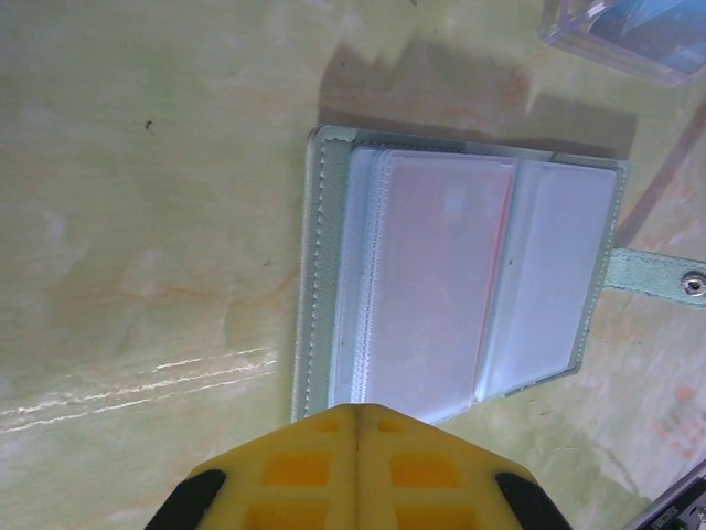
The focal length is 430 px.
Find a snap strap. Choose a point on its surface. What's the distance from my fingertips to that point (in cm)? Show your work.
Where the fingertips would meet: pixel (358, 400), depth ≈ 9.5 cm
Snap strap: pixel (663, 276), depth ≈ 20.3 cm
Forward = object depth - fingertip depth = 20.3 - 9.5 = 10.8 cm
Right of the fingertips ≈ 14.6 cm
Down from the fingertips ≈ -2.4 cm
Straight-line distance = √(forward² + right² + down²) = √(10.8² + 14.6² + (-2.4)²) = 18.3 cm
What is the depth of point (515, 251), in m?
0.159
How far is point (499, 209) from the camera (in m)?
0.147
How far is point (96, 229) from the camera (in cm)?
9.3
